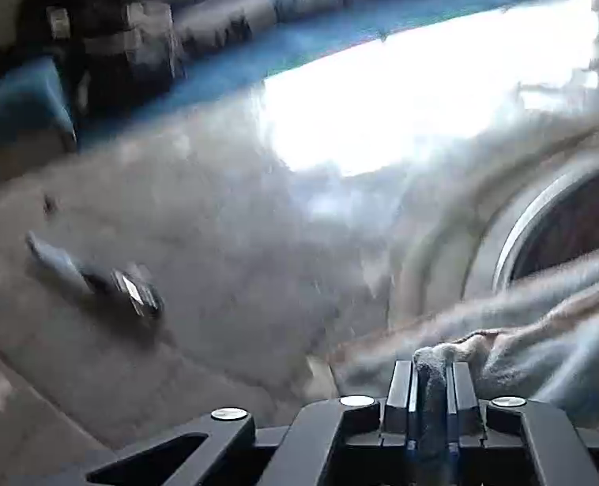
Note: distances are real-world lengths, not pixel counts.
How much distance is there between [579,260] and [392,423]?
17.2 centimetres

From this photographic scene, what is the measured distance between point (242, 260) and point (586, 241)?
0.184 m

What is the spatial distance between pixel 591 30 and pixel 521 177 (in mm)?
227

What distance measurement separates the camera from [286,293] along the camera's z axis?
299 millimetres

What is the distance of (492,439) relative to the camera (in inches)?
3.92

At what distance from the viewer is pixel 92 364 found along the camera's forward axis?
306 millimetres

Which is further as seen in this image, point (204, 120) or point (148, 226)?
point (204, 120)

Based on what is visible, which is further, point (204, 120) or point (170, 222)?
point (204, 120)

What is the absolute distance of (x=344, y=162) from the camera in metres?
0.379

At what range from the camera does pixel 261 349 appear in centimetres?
27.4

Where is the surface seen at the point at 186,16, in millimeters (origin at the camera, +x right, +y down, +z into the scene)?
(-353, -646, 1604)

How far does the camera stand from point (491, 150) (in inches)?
13.36

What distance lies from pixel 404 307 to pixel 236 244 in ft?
0.398

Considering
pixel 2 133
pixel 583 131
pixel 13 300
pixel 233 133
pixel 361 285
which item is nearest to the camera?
pixel 361 285

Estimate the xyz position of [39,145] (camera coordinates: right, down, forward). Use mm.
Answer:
(-573, -202, 1176)

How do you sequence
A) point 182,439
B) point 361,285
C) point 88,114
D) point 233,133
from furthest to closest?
1. point 88,114
2. point 233,133
3. point 361,285
4. point 182,439

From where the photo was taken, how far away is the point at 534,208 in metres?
0.286

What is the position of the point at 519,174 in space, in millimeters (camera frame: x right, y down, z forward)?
(122, -39, 312)

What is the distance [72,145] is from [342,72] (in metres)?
0.889

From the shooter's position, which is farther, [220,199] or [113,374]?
[220,199]

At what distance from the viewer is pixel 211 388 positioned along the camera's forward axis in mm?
265

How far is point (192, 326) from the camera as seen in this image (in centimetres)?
30.3

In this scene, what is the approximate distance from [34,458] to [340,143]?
27.8 centimetres
